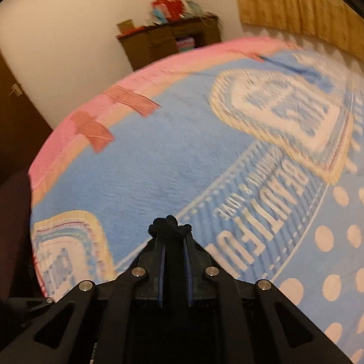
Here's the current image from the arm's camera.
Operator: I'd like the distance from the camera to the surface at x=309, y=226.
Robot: around 15.1 centimeters
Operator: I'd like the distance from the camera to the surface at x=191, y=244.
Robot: around 9.8 centimeters
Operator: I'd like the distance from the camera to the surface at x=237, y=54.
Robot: around 46.7 centimeters
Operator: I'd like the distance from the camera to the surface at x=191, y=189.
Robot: around 21.1 centimeters
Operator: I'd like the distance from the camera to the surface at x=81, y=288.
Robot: around 5.8 centimeters
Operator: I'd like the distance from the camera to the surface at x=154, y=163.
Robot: around 25.0 centimeters
